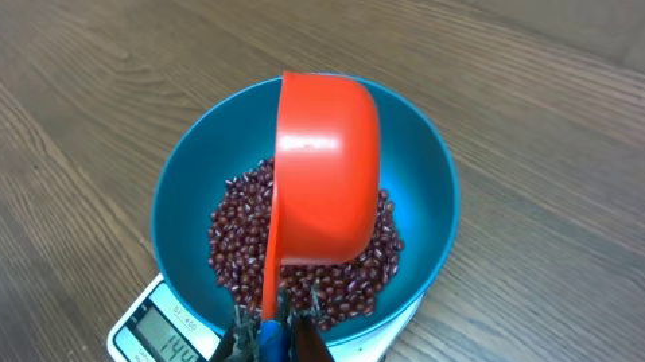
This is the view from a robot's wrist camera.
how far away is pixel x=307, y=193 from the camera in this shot 104 millimetres
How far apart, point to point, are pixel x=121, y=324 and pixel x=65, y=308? 64 millimetres
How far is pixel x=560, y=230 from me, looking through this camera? 319 millimetres
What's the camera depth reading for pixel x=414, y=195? 280 millimetres
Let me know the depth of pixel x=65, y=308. 326 millimetres
